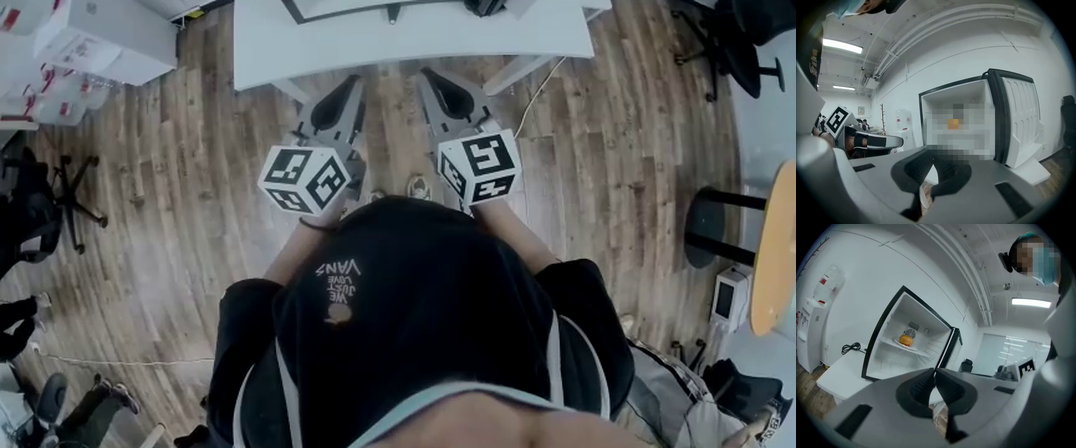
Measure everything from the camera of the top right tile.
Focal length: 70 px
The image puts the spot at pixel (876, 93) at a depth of 9.1 ft.
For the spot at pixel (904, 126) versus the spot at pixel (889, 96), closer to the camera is the spot at pixel (904, 126).
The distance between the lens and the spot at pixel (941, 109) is 1.9 ft.
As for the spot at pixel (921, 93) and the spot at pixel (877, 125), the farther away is the spot at pixel (877, 125).
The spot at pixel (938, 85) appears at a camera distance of 3.7 ft.
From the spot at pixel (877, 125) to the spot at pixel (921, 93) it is 10.9 ft.
